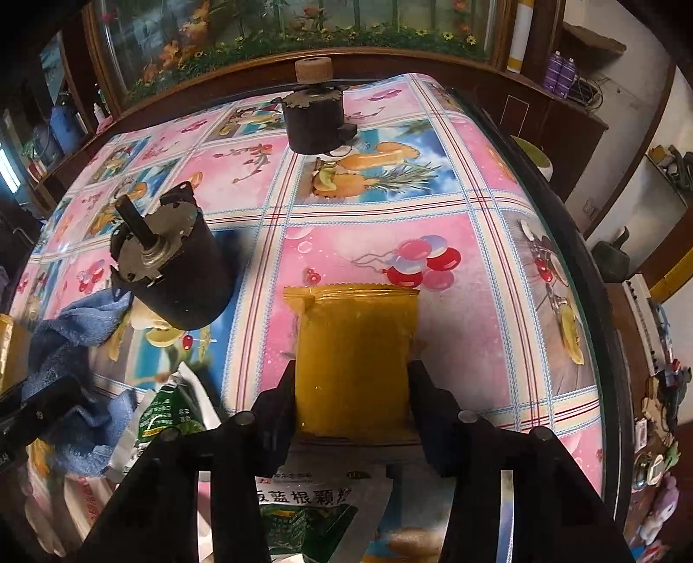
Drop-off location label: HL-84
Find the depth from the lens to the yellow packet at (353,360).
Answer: 10.0 cm.
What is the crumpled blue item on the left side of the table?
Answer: A blue cloth
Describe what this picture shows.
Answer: A black gripper is at a yellow packet on a table with a colorful patterned tablecloth, with dark cylindrical objects, a blue cloth and green-and-white packets also on the table.
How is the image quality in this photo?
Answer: The view is wide-angle and distorted, with dark corners and a slightly soft look.
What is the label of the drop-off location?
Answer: The drop-off location is labeled HL-84.
